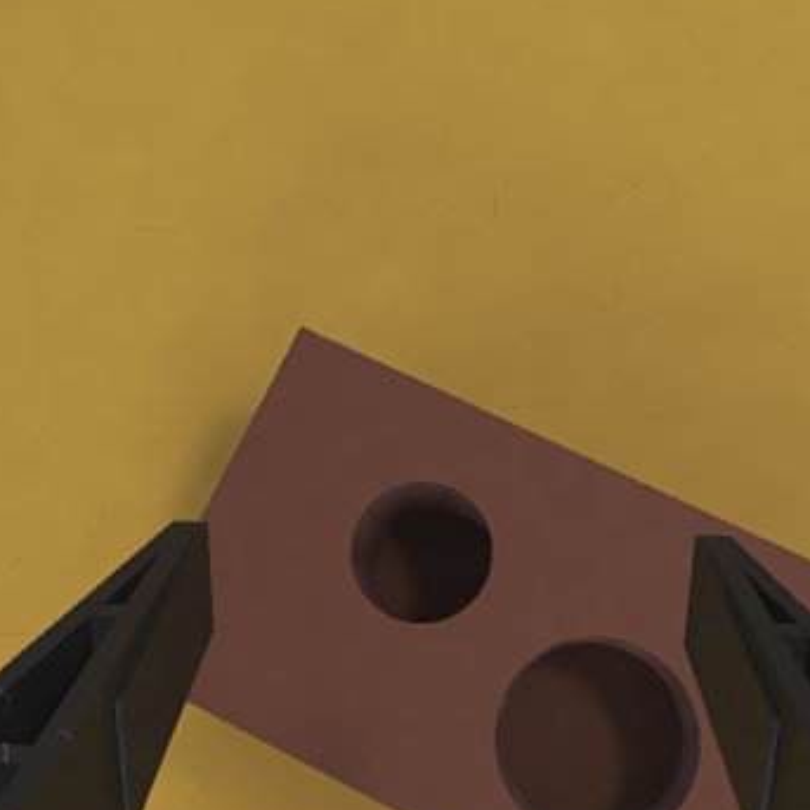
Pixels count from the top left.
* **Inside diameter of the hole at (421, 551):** 3 centimetres
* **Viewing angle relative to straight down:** 15 deg
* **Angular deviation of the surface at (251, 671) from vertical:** 90 deg
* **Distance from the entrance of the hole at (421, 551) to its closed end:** 4 centimetres
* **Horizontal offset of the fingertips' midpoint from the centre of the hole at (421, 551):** 2 centimetres
